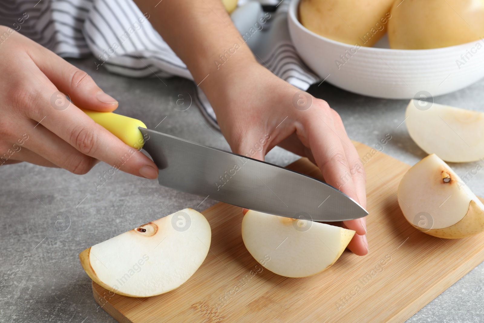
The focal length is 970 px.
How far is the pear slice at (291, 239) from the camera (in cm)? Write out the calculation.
Edges: (241, 222), (350, 241)
True span ≈ 7.3 cm
Apparent span = sqrt((350 - 241)^2 + (241 - 222)^2) = 111 px
Depth = focal length * true span / apparent span = 970 * 7.3 / 111 = 63.8 cm
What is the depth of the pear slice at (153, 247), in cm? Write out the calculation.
Edges: (89, 276), (210, 226)
True span ≈ 8.5 cm
Apparent span = sqrt((210 - 89)^2 + (276 - 226)^2) = 131 px
Depth = focal length * true span / apparent span = 970 * 8.5 / 131 = 62.9 cm
